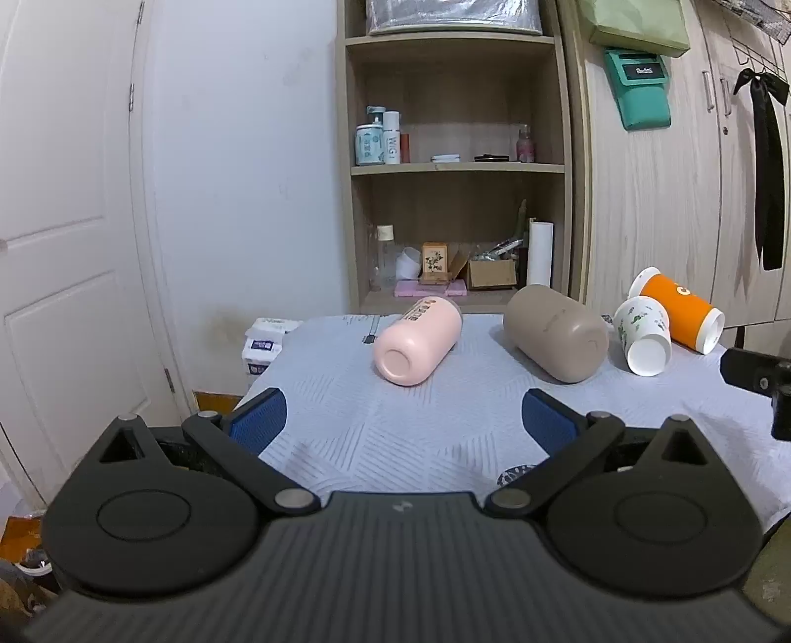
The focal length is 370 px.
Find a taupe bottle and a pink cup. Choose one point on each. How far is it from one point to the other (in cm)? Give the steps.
Taupe bottle: at (553, 329), depth ~ 31.9 cm
Pink cup: at (416, 342), depth ~ 32.7 cm
Gap in the image plane ~ 12.8 cm
Depth gap = 32.7 - 31.9 = 0.8 cm
Straight-line distance = sqrt(gap in the image plane**2 + depth gap**2) = sqrt(12.8**2 + 0.8**2) = 12.8 cm
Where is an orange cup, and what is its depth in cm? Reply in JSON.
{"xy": [696, 322], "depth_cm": 34.6}
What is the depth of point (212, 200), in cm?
111.5
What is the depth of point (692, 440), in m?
0.07
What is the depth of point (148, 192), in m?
1.08
